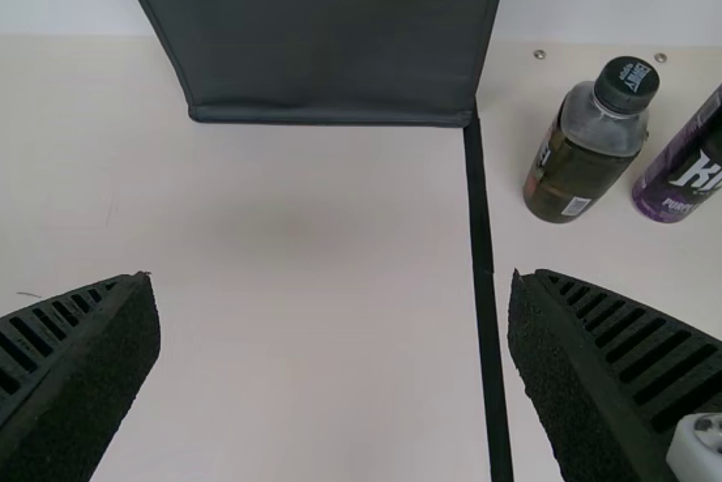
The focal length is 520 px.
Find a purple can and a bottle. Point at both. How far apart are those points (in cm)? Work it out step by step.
Purple can: pixel (713, 149), depth ≈ 39.8 cm
Bottle: pixel (585, 144), depth ≈ 38.8 cm
Offset across the image ≈ 10.6 cm
Depth offset = 39.8 − 38.8 = 1.0 cm
Straight-line distance = √(offset across the image² + depth offset²) = √(10.6² + 1.0²) = 10.6 cm
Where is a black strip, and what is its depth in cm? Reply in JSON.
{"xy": [486, 278], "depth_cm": 47.0}
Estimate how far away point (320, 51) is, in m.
0.460
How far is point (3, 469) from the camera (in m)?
0.064
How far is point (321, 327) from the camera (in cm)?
44.9
